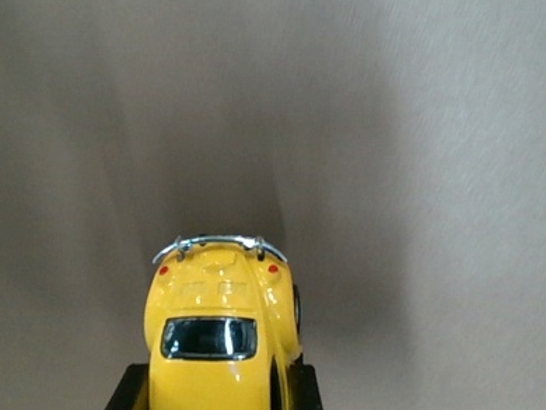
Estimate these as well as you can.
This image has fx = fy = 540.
What's the distance from my viewpoint to the yellow beetle car at column 214, row 385 (mm)?

141 mm

Find the distance between pixel column 371, row 81 and the yellow beetle car at column 214, row 385. Report lengths in mm.

100 mm

What's the distance to pixel column 79, row 253 from the camera position (mm)?

192 mm

Is pixel column 0, row 325 nearer the camera than pixel column 336, row 16, or is it the reverse?

pixel column 336, row 16

